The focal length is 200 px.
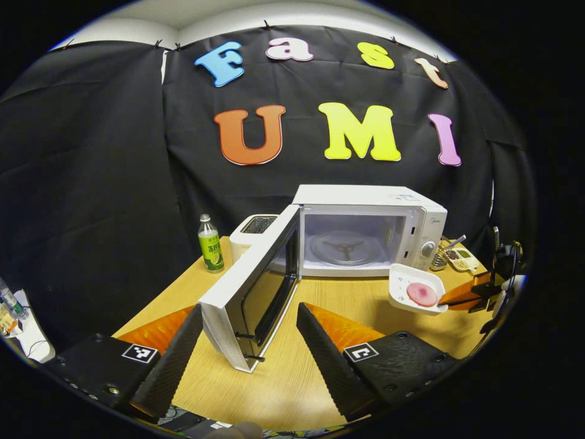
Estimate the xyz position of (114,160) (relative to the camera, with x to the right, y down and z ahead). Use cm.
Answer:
(-66.1, -27.3, 47.5)

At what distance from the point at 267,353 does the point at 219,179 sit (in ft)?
2.427

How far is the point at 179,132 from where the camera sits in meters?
0.679

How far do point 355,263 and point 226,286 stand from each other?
430 millimetres

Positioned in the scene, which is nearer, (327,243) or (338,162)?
(327,243)

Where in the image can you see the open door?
(250, 292)

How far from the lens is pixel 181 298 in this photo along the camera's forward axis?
415 millimetres

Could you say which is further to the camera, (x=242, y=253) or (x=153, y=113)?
(x=153, y=113)

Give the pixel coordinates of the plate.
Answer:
(414, 286)

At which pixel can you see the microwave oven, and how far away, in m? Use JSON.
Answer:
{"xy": [368, 228], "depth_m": 0.656}

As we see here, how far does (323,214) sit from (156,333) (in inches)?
15.99

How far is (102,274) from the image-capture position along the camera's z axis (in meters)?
0.471

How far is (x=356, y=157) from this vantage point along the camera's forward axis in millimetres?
742

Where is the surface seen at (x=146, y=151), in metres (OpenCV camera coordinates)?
(-0.589, -0.335, 0.597)

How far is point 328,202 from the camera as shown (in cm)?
44.4

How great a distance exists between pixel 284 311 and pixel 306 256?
0.685 feet

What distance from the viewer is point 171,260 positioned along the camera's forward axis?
0.778m

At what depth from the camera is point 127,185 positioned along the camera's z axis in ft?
1.812

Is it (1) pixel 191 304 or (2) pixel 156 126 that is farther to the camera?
(2) pixel 156 126

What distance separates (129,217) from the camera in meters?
0.579
